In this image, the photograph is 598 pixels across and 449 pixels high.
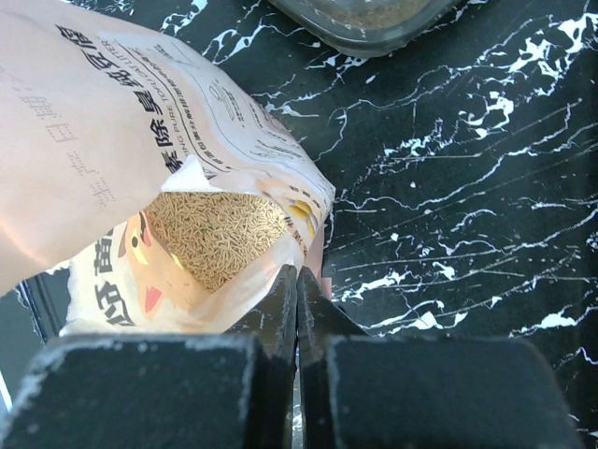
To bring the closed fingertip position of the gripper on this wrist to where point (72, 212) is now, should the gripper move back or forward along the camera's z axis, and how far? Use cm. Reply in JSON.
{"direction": "back", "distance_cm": 5.2}

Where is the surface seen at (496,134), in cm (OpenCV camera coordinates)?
(16.9, -8.2, 31.7)

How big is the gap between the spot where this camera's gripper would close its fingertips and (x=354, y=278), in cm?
19.2

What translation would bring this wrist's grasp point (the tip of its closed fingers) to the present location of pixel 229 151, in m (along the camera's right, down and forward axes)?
(-0.033, -0.056, 0.023)

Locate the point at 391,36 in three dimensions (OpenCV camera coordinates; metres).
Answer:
(0.062, -0.135, 0.255)

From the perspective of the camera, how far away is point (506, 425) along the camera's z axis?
1.17 inches

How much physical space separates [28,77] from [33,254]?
2.07 inches

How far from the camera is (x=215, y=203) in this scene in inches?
8.32

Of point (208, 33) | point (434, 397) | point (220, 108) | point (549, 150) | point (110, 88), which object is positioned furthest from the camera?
point (208, 33)

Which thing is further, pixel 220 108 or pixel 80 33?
pixel 220 108

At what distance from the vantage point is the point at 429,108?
32.3 cm

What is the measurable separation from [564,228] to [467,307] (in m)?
0.106

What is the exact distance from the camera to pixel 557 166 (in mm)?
311

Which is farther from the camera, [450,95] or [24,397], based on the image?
[450,95]

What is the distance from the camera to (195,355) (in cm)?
3.3

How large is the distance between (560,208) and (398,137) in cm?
15.1

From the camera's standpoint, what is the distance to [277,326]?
8.6cm

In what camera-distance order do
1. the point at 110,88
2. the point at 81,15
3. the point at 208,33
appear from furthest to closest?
the point at 208,33 → the point at 81,15 → the point at 110,88

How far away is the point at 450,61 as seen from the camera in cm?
32.0

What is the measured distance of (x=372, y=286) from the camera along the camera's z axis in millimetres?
332

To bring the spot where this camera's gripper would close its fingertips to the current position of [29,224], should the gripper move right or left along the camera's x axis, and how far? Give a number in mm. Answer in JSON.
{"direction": "left", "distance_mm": 64}

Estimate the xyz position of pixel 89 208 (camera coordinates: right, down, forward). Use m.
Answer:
(-0.060, -0.006, 0.101)

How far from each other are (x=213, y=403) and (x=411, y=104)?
336mm

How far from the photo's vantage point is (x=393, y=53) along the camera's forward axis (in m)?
0.326

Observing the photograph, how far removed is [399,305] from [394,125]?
161 millimetres

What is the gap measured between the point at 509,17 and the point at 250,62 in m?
0.231

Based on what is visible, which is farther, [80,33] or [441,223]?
[441,223]
